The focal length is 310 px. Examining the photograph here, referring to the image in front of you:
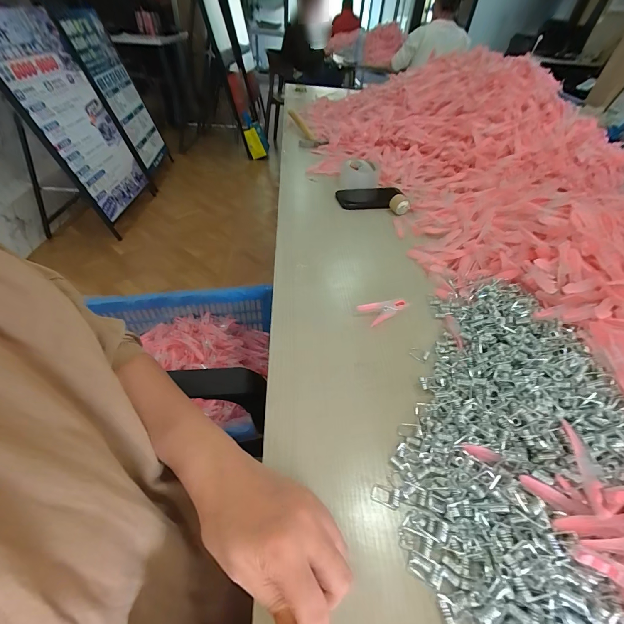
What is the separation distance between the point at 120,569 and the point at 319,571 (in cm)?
11.7

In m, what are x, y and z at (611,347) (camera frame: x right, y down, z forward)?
(0.309, 0.037, 0.319)

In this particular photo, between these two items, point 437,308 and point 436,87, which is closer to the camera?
point 437,308

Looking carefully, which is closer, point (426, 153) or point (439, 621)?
point (439, 621)

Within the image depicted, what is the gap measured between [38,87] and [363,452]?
1.967m

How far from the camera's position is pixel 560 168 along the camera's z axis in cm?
71.8

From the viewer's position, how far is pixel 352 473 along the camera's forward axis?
28.3 cm

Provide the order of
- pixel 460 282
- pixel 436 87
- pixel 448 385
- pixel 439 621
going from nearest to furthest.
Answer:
1. pixel 439 621
2. pixel 448 385
3. pixel 460 282
4. pixel 436 87

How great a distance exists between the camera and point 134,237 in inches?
63.37

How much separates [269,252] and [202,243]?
0.373 m

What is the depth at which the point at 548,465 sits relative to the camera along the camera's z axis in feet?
0.882

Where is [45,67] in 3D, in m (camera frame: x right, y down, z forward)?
(-1.215, -1.117, 1.409)

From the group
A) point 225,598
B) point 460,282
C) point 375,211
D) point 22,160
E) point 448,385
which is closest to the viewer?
point 225,598

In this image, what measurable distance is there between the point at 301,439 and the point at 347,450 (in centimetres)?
4.6

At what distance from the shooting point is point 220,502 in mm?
221

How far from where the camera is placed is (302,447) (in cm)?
30.1

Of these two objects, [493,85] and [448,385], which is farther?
[493,85]

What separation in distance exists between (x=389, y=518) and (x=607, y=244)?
44.6 centimetres

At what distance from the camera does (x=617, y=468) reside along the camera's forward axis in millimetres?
261

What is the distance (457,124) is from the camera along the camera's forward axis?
0.793 m

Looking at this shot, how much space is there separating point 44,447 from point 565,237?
1.952ft

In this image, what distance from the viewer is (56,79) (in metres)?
1.437

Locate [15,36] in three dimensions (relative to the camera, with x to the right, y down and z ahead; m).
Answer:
(-1.254, -1.164, 1.305)
